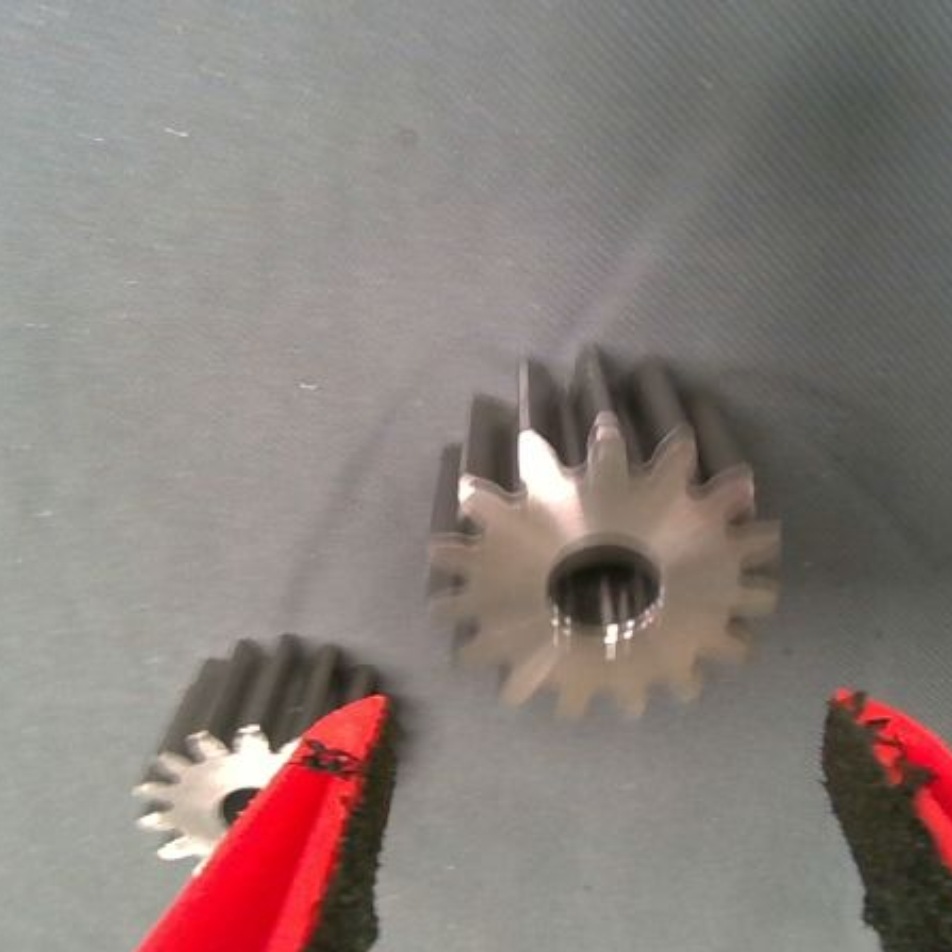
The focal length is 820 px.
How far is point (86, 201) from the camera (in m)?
0.115
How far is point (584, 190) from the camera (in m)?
0.119
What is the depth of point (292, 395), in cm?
13.0
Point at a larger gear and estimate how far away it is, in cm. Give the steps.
Location: (601, 554)
Edge pixels: (604, 367), (604, 693)
Size in the image = 693 - 367 = 326 px
Physical size ≈ 4.8 cm
Depth = focal length · physical size / size in the image = 820 · 4.8 / 326 = 12.1 cm
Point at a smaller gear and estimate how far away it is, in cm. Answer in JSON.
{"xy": [241, 718], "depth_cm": 13.6}
